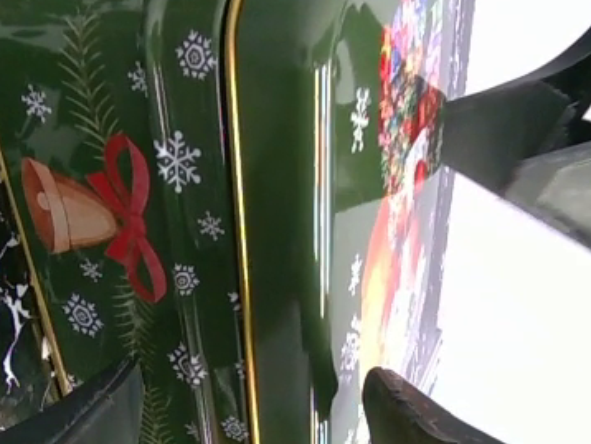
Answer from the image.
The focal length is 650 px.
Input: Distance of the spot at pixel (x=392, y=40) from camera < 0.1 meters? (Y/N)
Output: N.
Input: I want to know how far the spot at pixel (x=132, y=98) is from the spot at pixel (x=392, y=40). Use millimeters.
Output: 58
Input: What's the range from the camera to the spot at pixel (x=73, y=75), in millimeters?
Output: 115
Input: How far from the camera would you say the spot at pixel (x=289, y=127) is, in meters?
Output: 0.106
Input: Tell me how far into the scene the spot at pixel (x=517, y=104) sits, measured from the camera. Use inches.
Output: 11.6
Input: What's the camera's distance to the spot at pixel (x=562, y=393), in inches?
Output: 31.9
